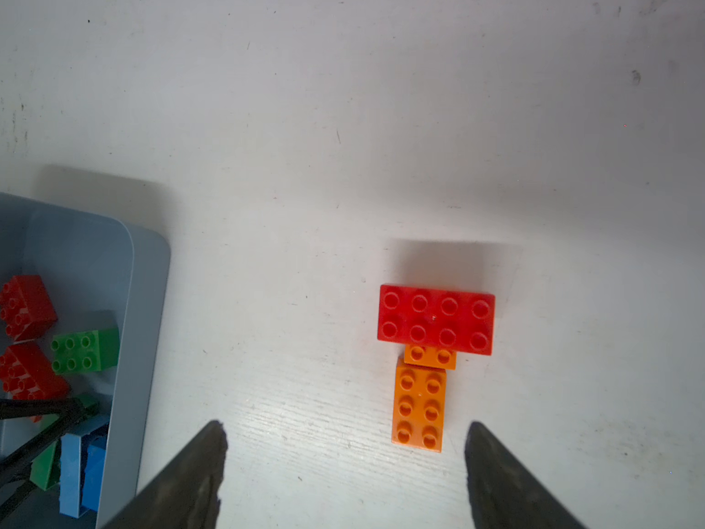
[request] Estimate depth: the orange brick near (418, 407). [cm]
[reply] approx. 19.9 cm
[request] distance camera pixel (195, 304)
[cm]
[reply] approx. 25.3 cm
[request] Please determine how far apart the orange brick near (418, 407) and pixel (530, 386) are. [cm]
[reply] approx. 7.5 cm
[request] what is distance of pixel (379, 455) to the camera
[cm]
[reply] approx. 22.4 cm
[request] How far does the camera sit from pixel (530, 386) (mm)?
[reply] approx. 206 mm
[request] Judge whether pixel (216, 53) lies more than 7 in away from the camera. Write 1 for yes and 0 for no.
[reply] 1
